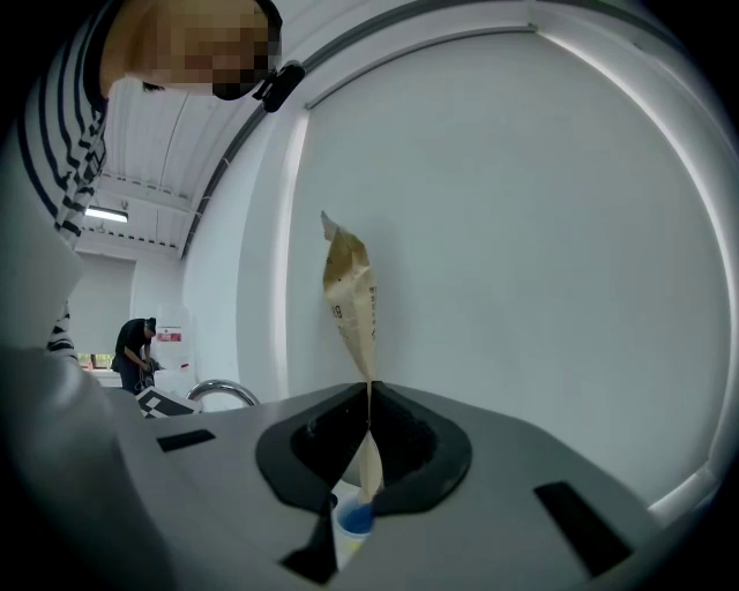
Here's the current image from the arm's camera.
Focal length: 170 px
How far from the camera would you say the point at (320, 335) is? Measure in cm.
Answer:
roughly 47.7cm
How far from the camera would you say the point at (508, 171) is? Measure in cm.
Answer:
roughly 27.6cm
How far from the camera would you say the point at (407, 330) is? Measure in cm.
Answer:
roughly 36.0cm
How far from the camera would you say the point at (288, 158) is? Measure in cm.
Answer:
roughly 67.2cm
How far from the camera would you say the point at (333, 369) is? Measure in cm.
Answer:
roughly 44.3cm
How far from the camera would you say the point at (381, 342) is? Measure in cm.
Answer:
roughly 38.5cm
